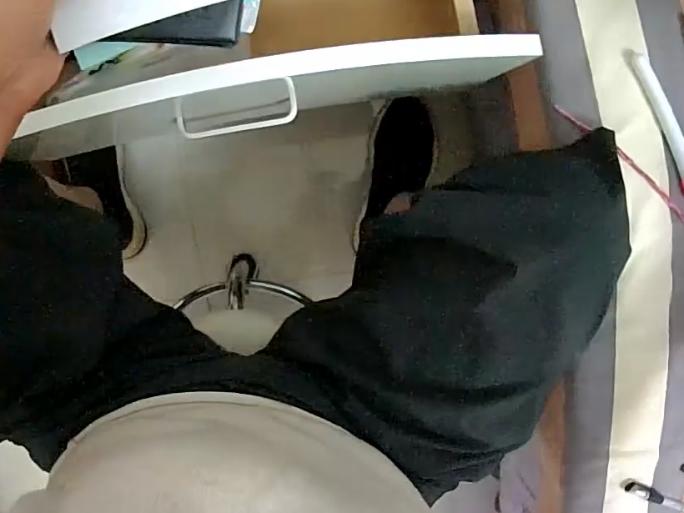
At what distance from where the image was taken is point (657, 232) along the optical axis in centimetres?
37.1

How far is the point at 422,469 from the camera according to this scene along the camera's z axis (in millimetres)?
384

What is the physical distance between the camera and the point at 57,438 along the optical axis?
0.359 metres

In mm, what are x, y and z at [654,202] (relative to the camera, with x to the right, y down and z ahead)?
(259, -45, 364)

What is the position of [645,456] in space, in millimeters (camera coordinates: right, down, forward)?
(305, 196, 414)

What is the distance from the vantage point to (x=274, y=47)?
0.425 metres

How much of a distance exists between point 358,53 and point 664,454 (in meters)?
0.470

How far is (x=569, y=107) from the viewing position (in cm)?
37.0

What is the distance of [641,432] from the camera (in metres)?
0.410

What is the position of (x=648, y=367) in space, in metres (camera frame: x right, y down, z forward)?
(0.280, 0.099, 0.397)

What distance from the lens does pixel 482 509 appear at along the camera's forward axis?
0.862m

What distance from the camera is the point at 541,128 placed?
41.2 cm

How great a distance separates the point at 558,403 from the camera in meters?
0.453
